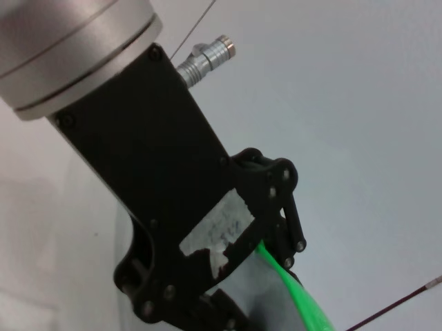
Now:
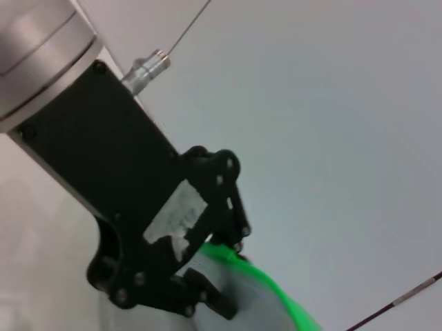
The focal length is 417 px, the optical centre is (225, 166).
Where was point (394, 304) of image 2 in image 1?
[426, 287]
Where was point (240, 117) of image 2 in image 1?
[266, 96]
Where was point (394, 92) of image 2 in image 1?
[431, 67]
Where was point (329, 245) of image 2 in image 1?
[359, 226]
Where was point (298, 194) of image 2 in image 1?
[326, 175]
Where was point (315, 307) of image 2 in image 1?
[344, 289]
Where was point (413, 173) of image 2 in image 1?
out of view
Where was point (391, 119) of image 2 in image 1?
[427, 95]
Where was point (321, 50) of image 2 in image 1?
[352, 24]
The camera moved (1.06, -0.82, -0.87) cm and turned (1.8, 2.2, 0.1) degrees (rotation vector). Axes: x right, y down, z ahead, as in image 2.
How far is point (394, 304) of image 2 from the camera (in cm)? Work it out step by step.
Same point in image 1: (426, 287)
Lens distortion: small
Without the rotation = (426, 287) rotated by (-1.8, -2.2, -0.1) degrees = (409, 299)
Disparity in x = 409 − 394 = 15 px
Pixels from centre = 409 − 225 = 184 px
Depth = (focal length × move right − pixels from centre × move ahead) ÷ disparity = (417 × 1.06 − 184 × (-0.87)) ÷ 15 = (442.02 − (-160.08)) ÷ 15 = 602.1 ÷ 15 = 40.1 cm
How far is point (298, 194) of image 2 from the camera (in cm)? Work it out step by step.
Same point in image 1: (326, 175)
Lens distortion: small
Without the rotation = (326, 175) rotated by (-1.8, -2.2, -0.1) degrees = (309, 188)
Disparity in x = 309 − 298 = 11 px
Pixels from centre = 309 − 225 = 84 px
Depth = (focal length × move right − pixels from centre × move ahead) ÷ disparity = (417 × 1.06 − 84 × (-0.87)) ÷ 11 = (442.02 − (-73.08)) ÷ 11 = 515.1 ÷ 11 = 46.8 cm
